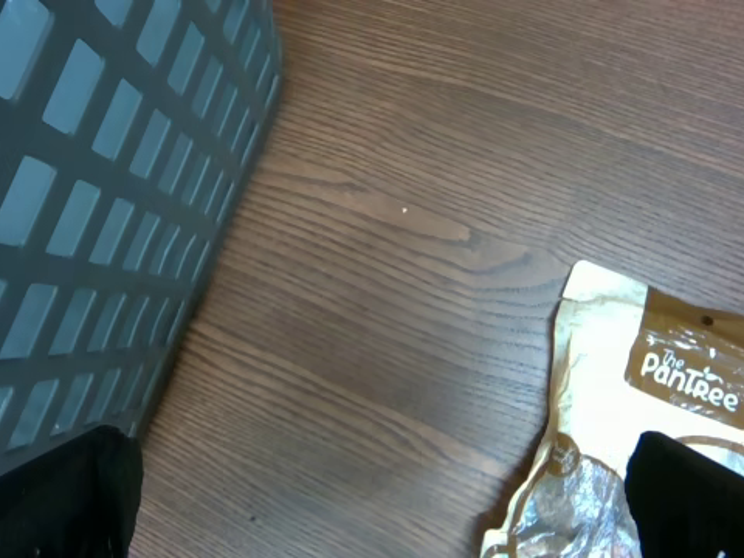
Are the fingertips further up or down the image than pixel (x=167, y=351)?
down
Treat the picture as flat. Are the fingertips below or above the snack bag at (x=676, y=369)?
below
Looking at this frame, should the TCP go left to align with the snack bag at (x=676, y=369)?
nope
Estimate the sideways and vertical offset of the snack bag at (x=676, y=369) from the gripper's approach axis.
right 17 cm, down 9 cm
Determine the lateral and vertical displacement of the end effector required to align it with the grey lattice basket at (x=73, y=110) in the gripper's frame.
left 9 cm, up 5 cm
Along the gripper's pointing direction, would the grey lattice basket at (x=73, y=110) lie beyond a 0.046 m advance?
yep
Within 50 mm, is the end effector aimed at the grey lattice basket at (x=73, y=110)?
nope
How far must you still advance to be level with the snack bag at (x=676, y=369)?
roughly 15 cm
